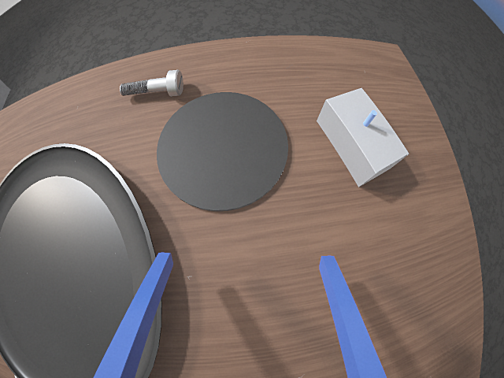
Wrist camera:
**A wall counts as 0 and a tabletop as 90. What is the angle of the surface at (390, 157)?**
90°

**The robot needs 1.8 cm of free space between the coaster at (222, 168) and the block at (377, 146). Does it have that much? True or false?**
true

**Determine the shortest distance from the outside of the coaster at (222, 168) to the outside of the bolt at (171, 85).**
1.1 cm

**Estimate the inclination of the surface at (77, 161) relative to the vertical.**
68°

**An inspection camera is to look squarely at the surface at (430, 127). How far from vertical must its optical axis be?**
0°

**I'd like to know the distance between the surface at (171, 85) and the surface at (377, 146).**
16.3 cm

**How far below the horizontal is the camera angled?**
73°

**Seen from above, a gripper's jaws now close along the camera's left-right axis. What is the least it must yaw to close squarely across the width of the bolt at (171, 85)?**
88°

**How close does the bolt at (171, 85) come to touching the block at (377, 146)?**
11.6 cm

